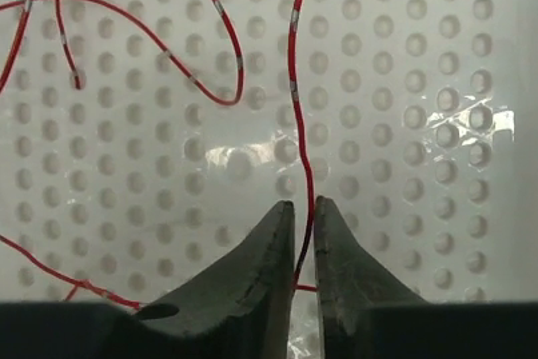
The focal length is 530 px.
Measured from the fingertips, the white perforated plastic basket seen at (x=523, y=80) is 8.3 cm away.
